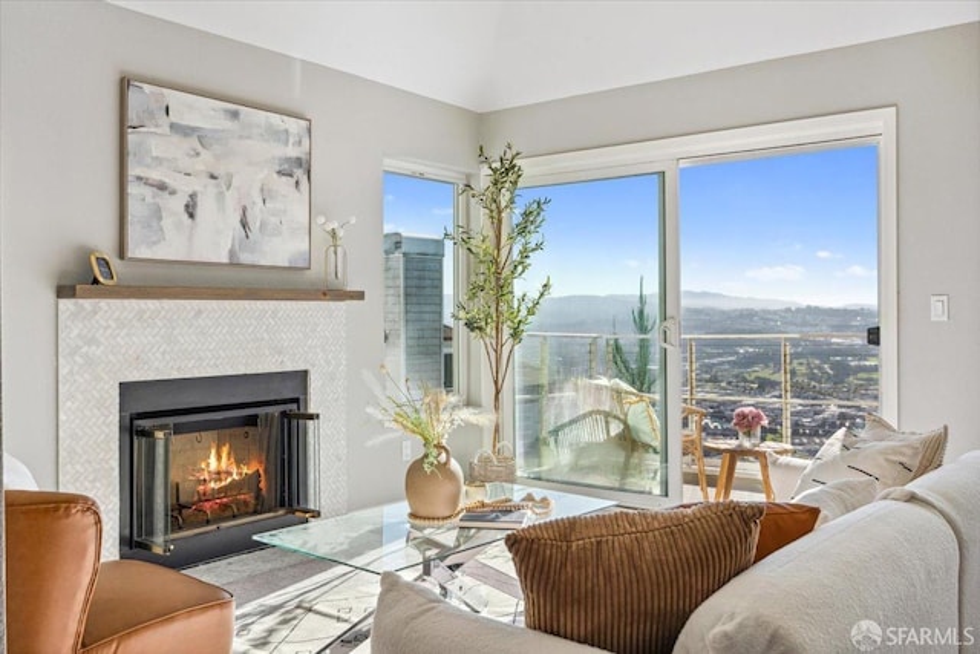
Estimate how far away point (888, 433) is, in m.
2.250
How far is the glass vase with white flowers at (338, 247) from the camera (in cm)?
434.0
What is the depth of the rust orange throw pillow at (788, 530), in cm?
142.4
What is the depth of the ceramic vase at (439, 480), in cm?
296.7
